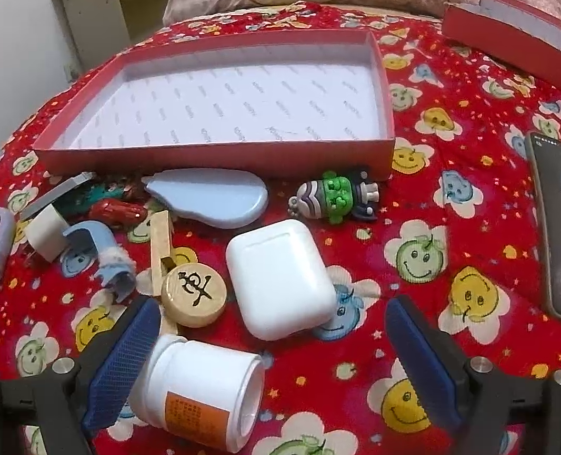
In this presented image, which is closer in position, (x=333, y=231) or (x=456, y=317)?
(x=456, y=317)

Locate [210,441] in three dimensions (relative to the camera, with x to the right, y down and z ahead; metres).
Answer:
(-0.024, 0.075, 0.094)

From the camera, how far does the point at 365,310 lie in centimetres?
14.6

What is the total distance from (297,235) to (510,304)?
4.36 inches

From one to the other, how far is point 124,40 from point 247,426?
151.9 cm

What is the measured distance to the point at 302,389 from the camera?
0.127m

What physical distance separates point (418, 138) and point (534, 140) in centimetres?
10.7

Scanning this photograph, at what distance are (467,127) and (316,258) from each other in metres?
0.170

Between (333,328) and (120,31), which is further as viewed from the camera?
(120,31)

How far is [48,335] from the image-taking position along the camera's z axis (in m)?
0.148

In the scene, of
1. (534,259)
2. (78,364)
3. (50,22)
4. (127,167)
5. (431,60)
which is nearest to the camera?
(78,364)

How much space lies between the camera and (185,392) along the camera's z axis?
0.317ft

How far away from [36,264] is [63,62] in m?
1.561

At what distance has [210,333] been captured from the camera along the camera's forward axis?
0.145m

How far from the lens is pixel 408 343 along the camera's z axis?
0.090 m

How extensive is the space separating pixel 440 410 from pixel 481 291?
0.086m

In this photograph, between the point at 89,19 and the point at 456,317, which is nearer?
the point at 456,317

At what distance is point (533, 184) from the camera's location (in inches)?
7.09

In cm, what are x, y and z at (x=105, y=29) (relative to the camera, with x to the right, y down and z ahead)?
(-78.7, -88.3, 110.1)

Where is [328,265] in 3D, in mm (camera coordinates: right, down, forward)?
(24, 19, 162)

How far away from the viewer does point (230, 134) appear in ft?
0.750

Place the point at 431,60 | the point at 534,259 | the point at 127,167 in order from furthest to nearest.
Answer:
the point at 431,60 > the point at 127,167 > the point at 534,259

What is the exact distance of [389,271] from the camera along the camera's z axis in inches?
6.11
